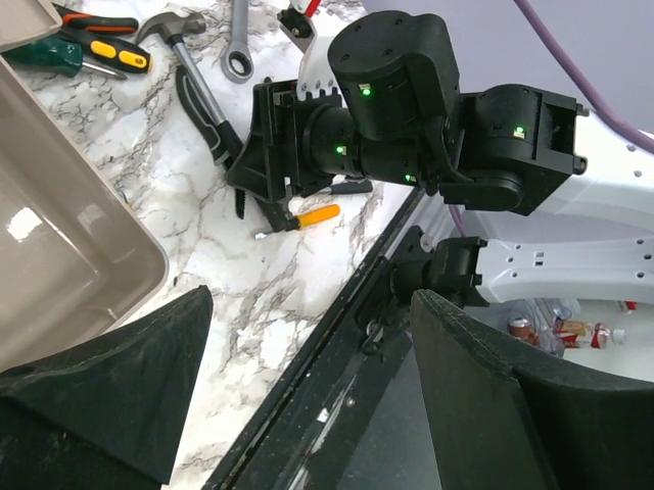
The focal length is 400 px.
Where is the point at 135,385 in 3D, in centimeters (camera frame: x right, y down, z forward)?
(-4.5, 3.1, 9.1)

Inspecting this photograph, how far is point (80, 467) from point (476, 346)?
0.270ft

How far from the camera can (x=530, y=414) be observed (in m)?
0.062

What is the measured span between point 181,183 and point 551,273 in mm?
389

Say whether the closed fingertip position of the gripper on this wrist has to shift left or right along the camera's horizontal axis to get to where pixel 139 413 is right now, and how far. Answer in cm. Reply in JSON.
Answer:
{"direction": "left", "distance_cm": 3.8}

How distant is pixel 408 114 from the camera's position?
0.252m

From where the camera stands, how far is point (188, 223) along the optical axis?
0.398 m

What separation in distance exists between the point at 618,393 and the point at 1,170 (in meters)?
0.388

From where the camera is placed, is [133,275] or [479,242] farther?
[479,242]

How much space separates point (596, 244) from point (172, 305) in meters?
0.416

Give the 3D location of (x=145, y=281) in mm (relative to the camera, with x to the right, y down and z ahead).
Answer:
(-128, 22, 276)

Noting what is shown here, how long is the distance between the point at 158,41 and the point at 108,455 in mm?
424

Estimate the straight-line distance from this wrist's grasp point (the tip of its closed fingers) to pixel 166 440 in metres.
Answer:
0.065

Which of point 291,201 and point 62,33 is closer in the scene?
point 62,33

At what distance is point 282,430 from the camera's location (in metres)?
0.443

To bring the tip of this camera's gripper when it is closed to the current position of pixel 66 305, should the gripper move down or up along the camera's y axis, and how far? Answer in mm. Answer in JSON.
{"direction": "down", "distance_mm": 26}

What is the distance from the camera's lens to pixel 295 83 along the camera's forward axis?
1.075ft

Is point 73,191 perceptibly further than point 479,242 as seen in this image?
No

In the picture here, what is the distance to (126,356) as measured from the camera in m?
0.087

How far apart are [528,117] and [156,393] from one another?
26.0cm

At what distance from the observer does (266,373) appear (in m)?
0.437

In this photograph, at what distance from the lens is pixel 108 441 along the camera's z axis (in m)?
0.080

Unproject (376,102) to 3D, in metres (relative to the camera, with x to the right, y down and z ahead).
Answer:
(0.029, -0.091, 0.246)

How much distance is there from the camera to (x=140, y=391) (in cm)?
9.4

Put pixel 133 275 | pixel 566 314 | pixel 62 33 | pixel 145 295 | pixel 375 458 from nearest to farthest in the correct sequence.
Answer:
pixel 145 295 → pixel 133 275 → pixel 62 33 → pixel 375 458 → pixel 566 314

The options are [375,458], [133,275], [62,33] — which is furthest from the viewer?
[375,458]

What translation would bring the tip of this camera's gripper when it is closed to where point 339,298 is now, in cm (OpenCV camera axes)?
(1.9, 4.4, 37.0)
